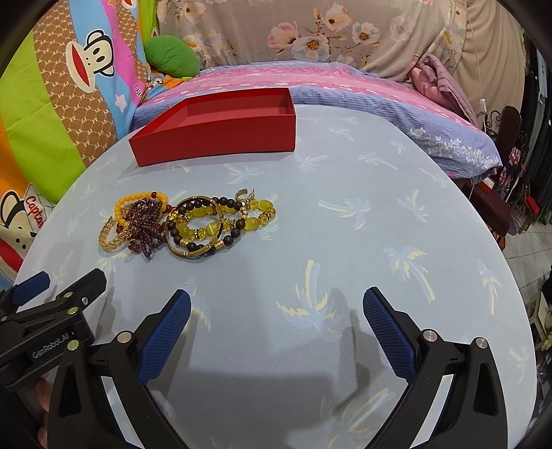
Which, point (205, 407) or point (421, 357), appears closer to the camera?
point (421, 357)

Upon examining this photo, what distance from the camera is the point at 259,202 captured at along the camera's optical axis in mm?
191

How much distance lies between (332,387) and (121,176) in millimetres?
363

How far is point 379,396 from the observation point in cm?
8.7

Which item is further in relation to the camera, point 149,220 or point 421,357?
point 149,220

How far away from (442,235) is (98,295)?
301mm

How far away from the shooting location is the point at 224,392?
0.10 metres

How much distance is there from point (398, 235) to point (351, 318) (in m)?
0.09

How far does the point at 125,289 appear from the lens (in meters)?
0.14

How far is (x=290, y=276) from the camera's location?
0.15 metres

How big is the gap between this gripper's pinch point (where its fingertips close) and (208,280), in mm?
53

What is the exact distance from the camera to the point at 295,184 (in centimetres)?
21.7

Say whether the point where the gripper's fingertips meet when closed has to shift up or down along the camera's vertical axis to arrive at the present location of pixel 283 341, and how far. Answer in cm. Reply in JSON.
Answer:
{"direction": "down", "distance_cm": 2.8}

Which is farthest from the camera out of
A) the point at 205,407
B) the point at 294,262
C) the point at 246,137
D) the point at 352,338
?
the point at 246,137

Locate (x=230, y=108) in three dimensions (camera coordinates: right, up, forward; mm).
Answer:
(-106, 280, 417)

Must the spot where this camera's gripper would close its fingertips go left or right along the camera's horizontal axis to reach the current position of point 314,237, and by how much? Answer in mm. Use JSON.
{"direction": "right", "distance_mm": 28}

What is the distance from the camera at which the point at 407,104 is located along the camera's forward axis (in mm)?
460

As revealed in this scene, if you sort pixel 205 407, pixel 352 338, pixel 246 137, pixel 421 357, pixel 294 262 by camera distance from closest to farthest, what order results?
pixel 421 357 → pixel 205 407 → pixel 352 338 → pixel 294 262 → pixel 246 137

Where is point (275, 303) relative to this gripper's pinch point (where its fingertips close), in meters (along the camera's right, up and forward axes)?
(-0.002, -0.009, 0.004)

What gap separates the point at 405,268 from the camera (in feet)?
0.47

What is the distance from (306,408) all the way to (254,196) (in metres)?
0.18

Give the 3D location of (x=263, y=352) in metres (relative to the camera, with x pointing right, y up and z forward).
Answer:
(-0.008, -0.071, 0.112)

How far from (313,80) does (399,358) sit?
74.7cm

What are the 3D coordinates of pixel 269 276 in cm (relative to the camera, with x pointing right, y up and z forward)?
(-0.5, -3.1, 14.7)

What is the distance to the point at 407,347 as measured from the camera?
0.06 metres

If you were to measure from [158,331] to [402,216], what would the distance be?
212 millimetres

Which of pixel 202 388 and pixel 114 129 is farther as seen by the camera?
pixel 114 129
